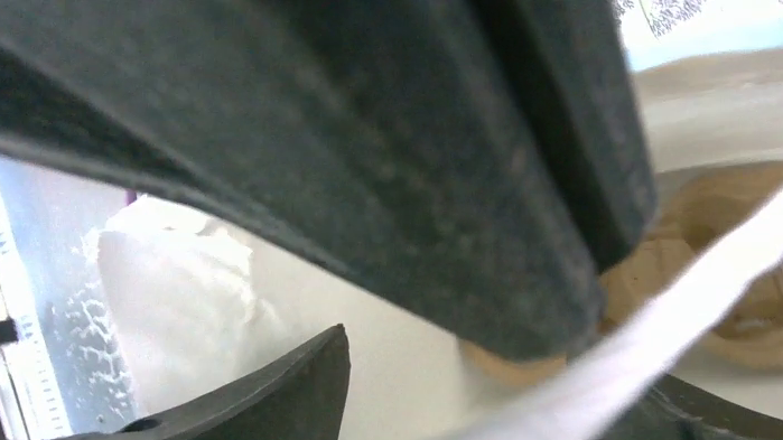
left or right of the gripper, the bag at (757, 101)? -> right
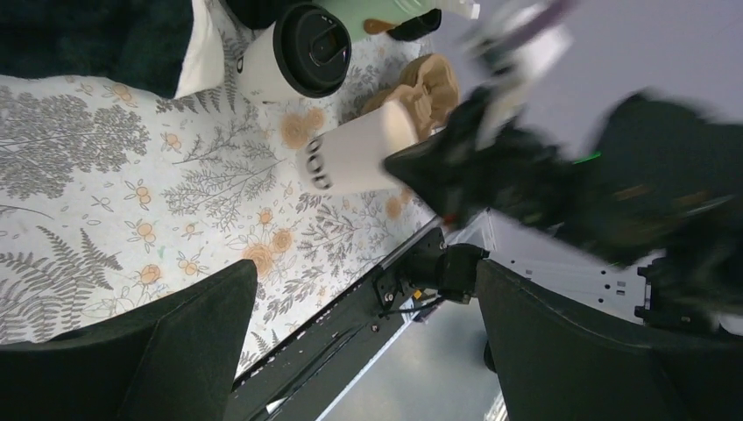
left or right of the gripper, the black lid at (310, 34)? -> left
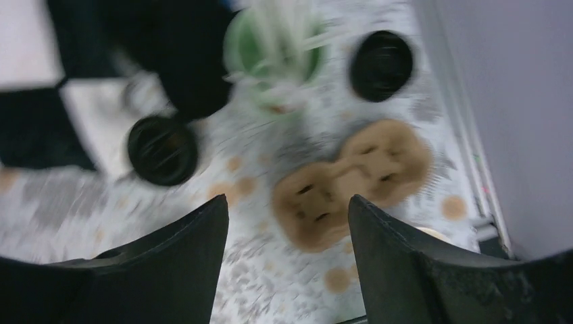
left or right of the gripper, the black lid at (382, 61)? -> right
